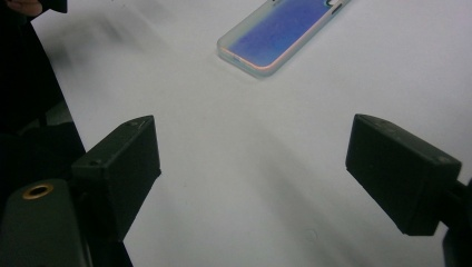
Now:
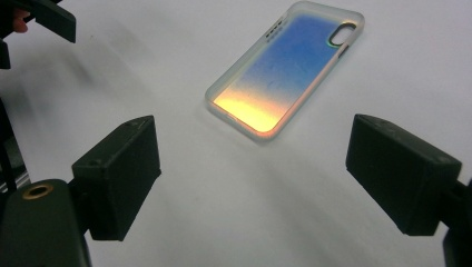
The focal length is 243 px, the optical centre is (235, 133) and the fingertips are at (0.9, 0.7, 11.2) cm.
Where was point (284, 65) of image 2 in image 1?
[286, 22]
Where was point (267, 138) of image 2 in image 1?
[266, 74]
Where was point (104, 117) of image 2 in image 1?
[131, 65]
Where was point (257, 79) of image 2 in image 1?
[262, 33]
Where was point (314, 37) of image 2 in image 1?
[313, 0]
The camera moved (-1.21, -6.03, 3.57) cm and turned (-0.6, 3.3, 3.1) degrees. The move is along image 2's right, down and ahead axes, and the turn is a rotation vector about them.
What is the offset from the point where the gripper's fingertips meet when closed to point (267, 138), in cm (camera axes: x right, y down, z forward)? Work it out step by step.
Same point in image 1: (266, 74)
Lens distortion: small
With the camera's turn undone = (266, 74) rotated by (0.6, -3.3, -3.1) degrees = (249, 70)
Disparity in y = 70 - 138 = -68 px
Pixels from centre = 70 - 133 = -63 px
Depth = (focal length · move down - pixels from centre · move ahead) / disparity = (243 · (-6.03) - (-63) · 3.57) / (-68) = (-1465.29 - (-224.91)) / (-68) = -1240.38 / (-68) = 18.2 cm
Right of the camera = (x - centre x) · depth / focal length = (267 - 235) · 18.2 / 243 = 2.4 cm
Down from the camera = (y - centre y) · depth / focal length = (138 - 133) · 18.2 / 243 = 0.4 cm
Offset = (right, down, depth) - fingertips = (2.4, 0.4, 18.2) - (0.9, 0.7, 11.2) = (1.5, -0.3, 7.0) cm
Between the fingers? no
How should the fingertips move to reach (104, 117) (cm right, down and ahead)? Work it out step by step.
Same point in image 1: (131, 65)
Lens distortion: small
With the camera's turn undone = (131, 65) rotated by (0.6, -3.3, -3.1) degrees = (110, 67)
Disparity in y = 67 - 117 = -50 px
Pixels from centre = 67 - 133 = -66 px
Depth = (focal length · move down - pixels from centre · move ahead) / disparity = (243 · (-6.03) - (-66) · 3.57) / (-50) = (-1465.29 - (-235.62)) / (-50) = -1229.67 / (-50) = 24.6 cm
Right of the camera = (x - centre x) · depth / focal length = (104 - 235) · 24.6 / 243 = -13.3 cm
Down from the camera = (y - centre y) · depth / focal length = (117 - 133) · 24.6 / 243 = -1.6 cm
Offset = (right, down, depth) - fingertips = (-13.3, -1.6, 24.6) - (0.9, 0.7, 11.2) = (-14.2, -2.3, 13.4) cm
Between the fingers? no
